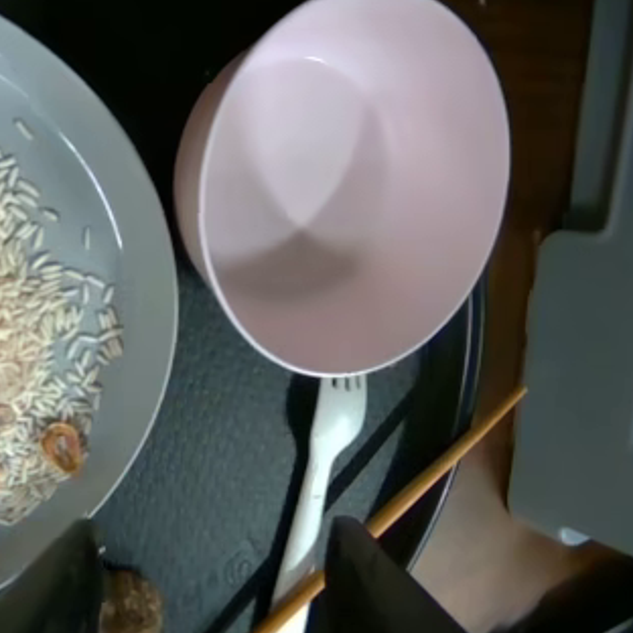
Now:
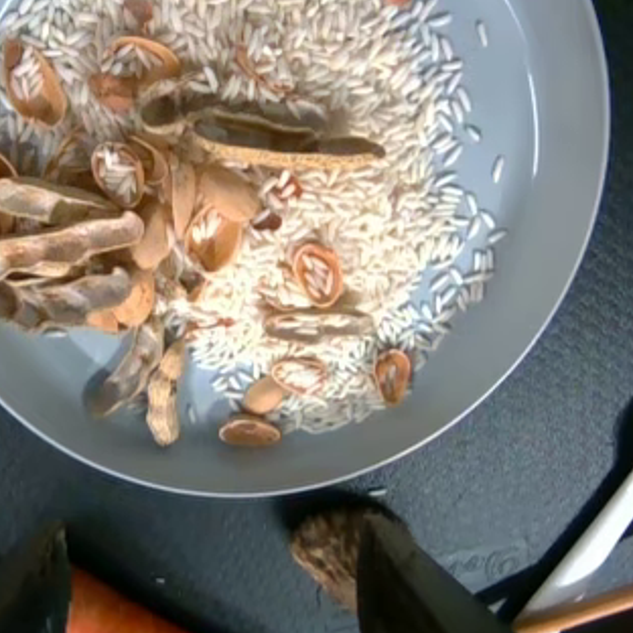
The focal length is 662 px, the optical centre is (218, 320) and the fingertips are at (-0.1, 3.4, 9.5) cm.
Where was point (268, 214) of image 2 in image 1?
out of view
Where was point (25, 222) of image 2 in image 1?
out of view
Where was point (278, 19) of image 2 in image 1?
out of view
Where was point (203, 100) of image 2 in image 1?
out of view
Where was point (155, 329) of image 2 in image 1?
out of view
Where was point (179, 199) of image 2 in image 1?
out of view
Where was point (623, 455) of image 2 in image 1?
[299, 439]
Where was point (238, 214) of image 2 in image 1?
out of view
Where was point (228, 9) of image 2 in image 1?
out of view
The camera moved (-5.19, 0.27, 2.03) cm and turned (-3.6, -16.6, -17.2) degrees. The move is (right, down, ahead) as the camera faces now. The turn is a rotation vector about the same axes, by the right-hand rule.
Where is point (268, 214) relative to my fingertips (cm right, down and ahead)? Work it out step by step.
Same point in image 1: out of view, so can't triangulate
Depth ~ 17.1 cm
Right of the camera = (x - centre x) * depth / focal length = (268 - 218) * 17.1 / 662 = 1.3 cm
Down from the camera = (y - centre y) * depth / focal length = (214 - 320) * 17.1 / 662 = -2.7 cm
Offset = (right, down, depth) - fingertips = (1.3, -2.7, 17.1) - (-0.1, 3.4, 9.5) = (1.4, -6.1, 7.6) cm
If I closed now, would that point be between the fingertips? no
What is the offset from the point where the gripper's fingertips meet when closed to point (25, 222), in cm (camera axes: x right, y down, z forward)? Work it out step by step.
Same point in image 1: out of view, so can't triangulate
Depth ~ 17.4 cm
Right of the camera = (x - centre x) * depth / focal length = (25 - 218) * 17.4 / 662 = -5.1 cm
Down from the camera = (y - centre y) * depth / focal length = (222 - 320) * 17.4 / 662 = -2.6 cm
Offset = (right, down, depth) - fingertips = (-5.1, -2.6, 17.4) - (-0.1, 3.4, 9.5) = (-5.0, -6.0, 7.9) cm
If I closed now, would that point be between the fingertips? no
